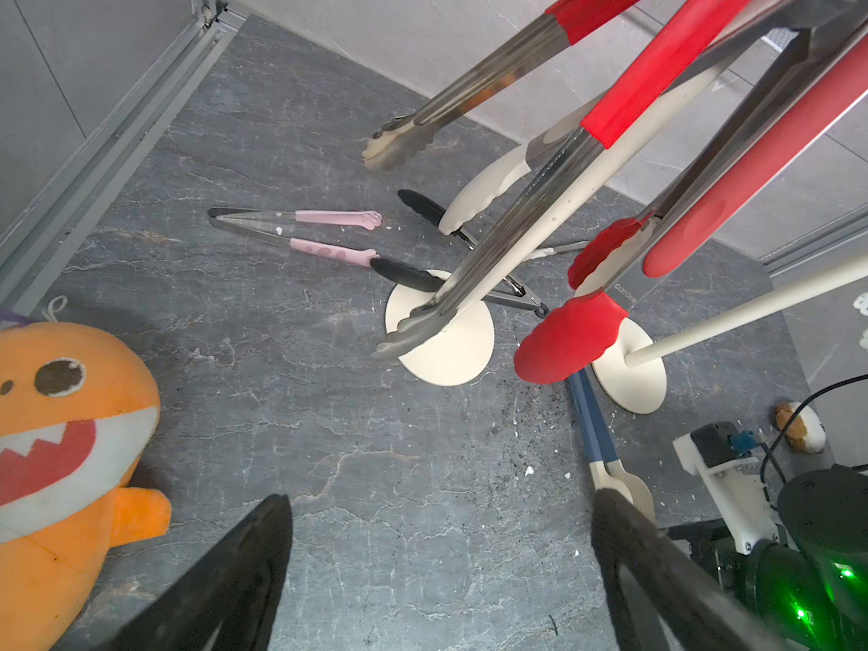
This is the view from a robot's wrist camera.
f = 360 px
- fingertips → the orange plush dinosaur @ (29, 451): 25.9 centimetres.
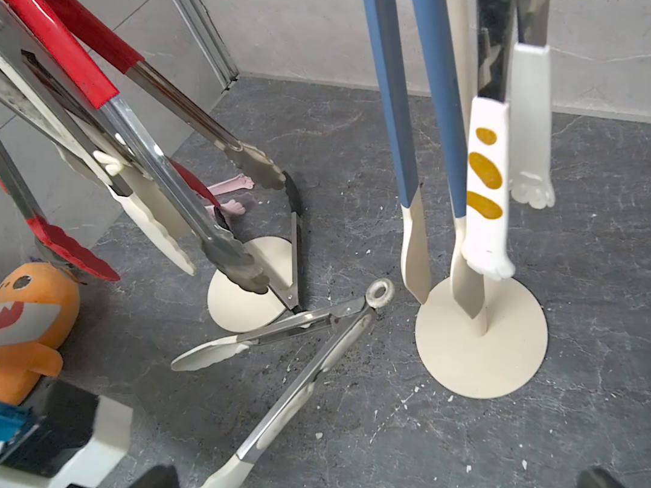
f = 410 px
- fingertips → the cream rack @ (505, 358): 35.3 centimetres.
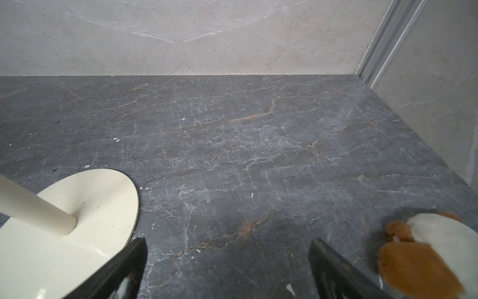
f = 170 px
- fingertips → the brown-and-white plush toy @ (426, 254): 16.3 centimetres.
